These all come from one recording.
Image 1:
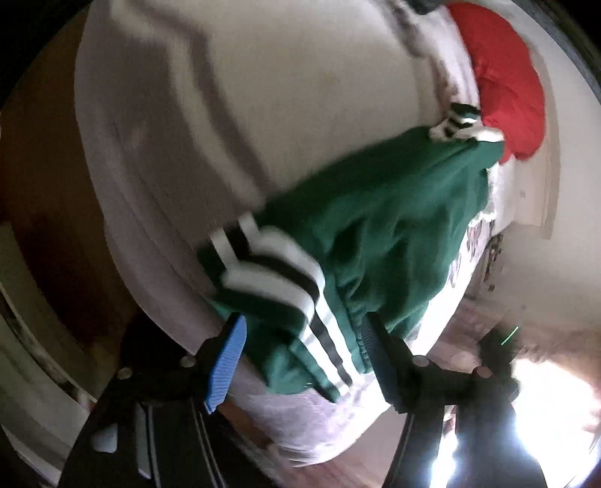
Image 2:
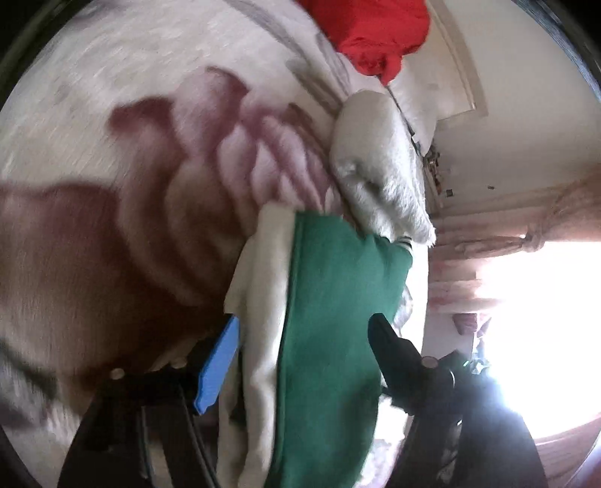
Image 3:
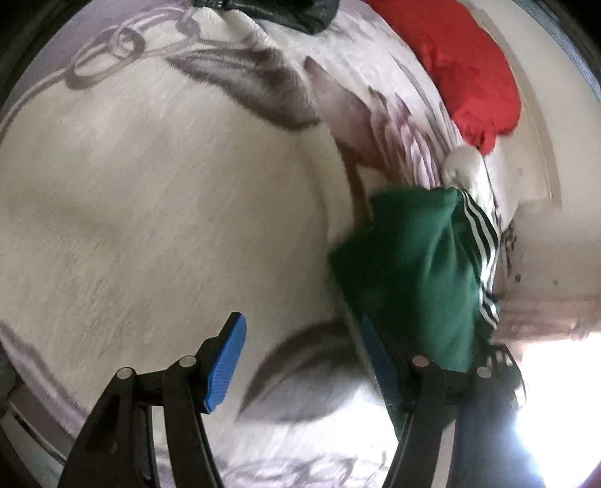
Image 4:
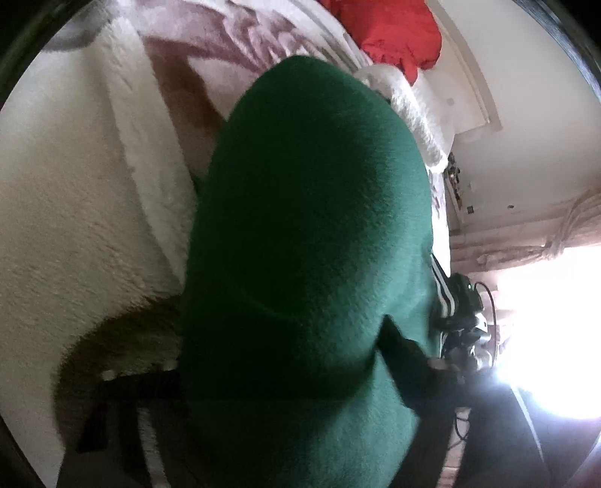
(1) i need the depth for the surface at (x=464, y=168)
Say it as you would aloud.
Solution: forty-nine inches
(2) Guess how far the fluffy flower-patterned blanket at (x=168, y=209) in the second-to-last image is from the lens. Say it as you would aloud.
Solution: six inches
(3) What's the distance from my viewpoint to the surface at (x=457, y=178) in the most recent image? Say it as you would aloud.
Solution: fifty-one inches
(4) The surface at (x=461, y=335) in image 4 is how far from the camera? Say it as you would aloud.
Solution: eleven inches
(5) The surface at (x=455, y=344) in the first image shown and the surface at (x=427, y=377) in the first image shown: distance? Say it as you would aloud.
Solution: sixty-one inches
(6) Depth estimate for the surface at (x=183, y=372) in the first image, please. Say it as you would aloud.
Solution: three inches
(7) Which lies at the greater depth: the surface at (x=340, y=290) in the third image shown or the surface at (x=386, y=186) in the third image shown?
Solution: the surface at (x=386, y=186) in the third image shown
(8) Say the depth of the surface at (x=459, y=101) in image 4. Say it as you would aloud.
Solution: thirty-five inches
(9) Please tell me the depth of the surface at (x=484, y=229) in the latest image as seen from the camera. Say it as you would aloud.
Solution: forty-nine inches
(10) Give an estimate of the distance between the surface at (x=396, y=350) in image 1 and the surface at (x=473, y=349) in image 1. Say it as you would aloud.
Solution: sixty-one inches
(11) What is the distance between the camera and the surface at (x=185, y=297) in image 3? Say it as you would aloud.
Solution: six inches
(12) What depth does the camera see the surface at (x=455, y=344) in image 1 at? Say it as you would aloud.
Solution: forty-six inches
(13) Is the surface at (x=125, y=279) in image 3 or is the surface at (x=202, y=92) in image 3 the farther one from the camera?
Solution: the surface at (x=202, y=92) in image 3
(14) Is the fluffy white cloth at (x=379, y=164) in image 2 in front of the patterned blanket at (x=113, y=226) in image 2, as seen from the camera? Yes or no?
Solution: no
